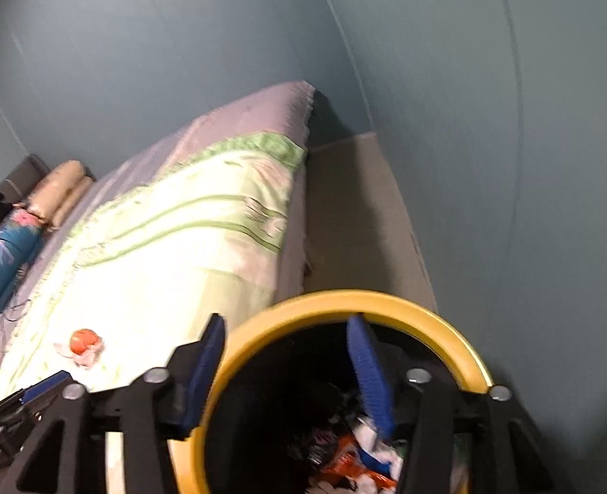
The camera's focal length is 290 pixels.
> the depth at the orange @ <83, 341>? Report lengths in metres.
I'd estimate 0.374 metres.
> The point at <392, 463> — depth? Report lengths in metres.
Its depth is about 0.294 metres.
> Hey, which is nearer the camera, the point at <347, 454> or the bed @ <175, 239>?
the point at <347, 454>
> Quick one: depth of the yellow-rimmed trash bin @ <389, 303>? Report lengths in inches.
9.7 inches, roughly.
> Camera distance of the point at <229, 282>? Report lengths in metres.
Approximately 0.420 metres.
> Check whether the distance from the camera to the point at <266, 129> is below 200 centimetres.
Yes
